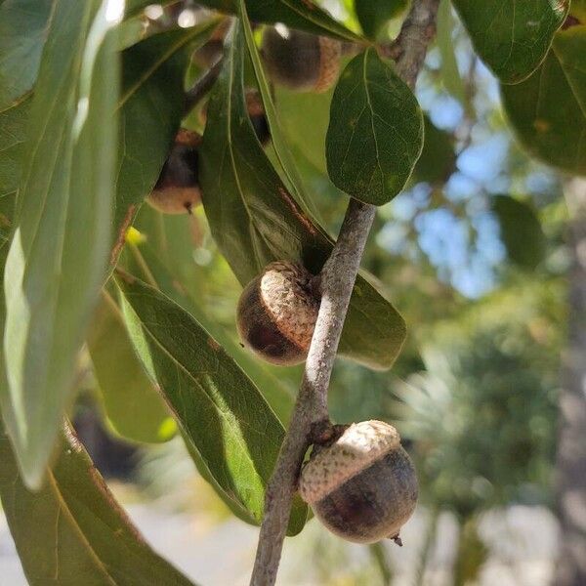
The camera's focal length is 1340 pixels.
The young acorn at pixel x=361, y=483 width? About 1.2cm.
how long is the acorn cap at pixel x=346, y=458 About 1.2cm.
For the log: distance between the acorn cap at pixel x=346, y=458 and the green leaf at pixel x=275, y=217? About 3.7cm.
